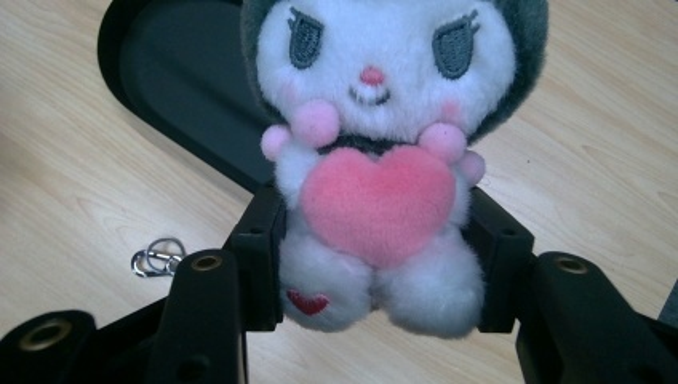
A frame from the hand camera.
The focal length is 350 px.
I'd like to know which is nearer the camera: the spot at pixel (133, 140) or the spot at pixel (376, 208).
a: the spot at pixel (376, 208)
b: the spot at pixel (133, 140)
a
Depth reading at the spot at pixel (173, 154)?
a: 0.312 meters
b: 0.480 meters
c: 0.737 meters
a
which one is more distant the spot at pixel (670, 112) or the spot at pixel (446, 135)
a: the spot at pixel (446, 135)
b: the spot at pixel (670, 112)
b
Is the gap between the camera and the spot at pixel (128, 303) smaller than 0.58 meters?
a: No
b: Yes
b
Estimate the distance from the camera to the spot at pixel (117, 272).
a: 0.299 meters
b: 0.646 meters
a
how far is the spot at pixel (670, 112) from the spot at pixel (128, 303) in real life
a: 0.872 meters
b: 0.514 meters
b
Tell me the distance between the spot at pixel (376, 208) and the spot at pixel (117, 272).
a: 0.145 meters
b: 0.307 meters
b
